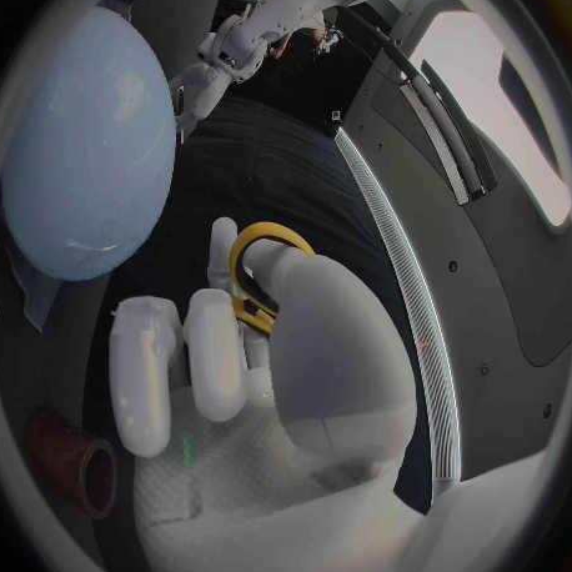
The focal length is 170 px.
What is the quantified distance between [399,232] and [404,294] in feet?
1.54

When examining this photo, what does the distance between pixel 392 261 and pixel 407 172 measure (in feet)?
2.44

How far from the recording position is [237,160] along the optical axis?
1.04m

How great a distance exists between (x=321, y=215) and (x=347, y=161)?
153.6 centimetres

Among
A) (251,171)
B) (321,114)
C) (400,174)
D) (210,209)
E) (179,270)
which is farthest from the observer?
(321,114)

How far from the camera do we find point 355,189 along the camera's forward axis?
1821mm

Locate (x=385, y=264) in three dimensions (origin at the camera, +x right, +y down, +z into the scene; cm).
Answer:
(91.3, -16.0, 139.6)

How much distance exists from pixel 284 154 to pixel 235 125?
0.53 metres

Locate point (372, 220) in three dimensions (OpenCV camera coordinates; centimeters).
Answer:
(95.4, -57.3, 166.2)

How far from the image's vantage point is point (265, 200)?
984mm

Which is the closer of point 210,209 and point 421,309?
point 210,209

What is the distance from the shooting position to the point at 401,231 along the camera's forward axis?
4.418 ft

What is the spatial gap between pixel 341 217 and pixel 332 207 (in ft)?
0.33

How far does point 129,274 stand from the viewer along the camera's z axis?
1.571ft

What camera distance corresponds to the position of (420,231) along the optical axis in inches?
46.15

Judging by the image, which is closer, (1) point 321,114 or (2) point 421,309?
(2) point 421,309

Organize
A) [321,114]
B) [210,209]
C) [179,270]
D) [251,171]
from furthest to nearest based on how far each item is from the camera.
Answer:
[321,114] → [251,171] → [210,209] → [179,270]

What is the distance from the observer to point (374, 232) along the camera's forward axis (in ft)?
5.07

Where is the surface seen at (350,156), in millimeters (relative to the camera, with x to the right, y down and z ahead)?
(941, -1491, 2072)

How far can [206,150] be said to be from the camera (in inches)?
37.58

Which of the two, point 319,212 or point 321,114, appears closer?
point 319,212

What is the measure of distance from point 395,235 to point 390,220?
0.501 ft

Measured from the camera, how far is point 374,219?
1.68 meters
